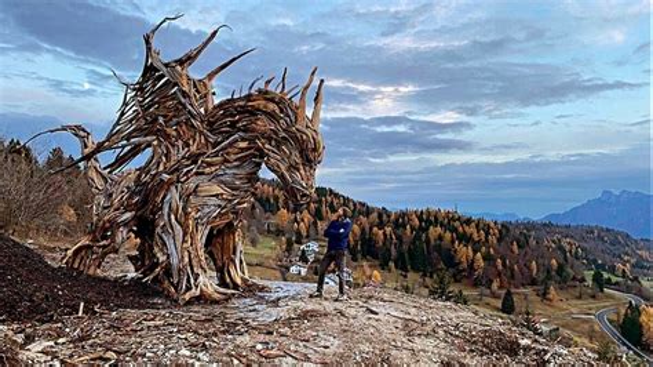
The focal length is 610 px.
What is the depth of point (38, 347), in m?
8.27
